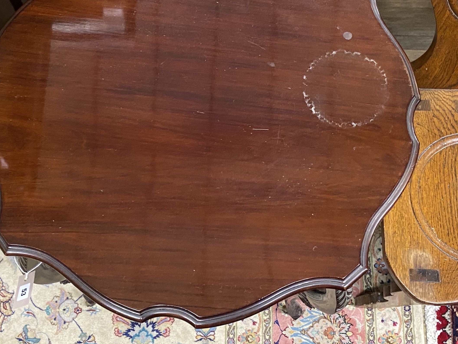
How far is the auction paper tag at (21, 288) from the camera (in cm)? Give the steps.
Endpoints: (22, 274), (14, 309)
Real size: about 8.2 cm
Size in pixels = sqrt((22 - 14)^2 + (309 - 274)^2) = 36 px
Focal length: about 460 px
Depth = focal length * real size / size in pixels = 460 * 8.2 / 36 = 104.8 cm
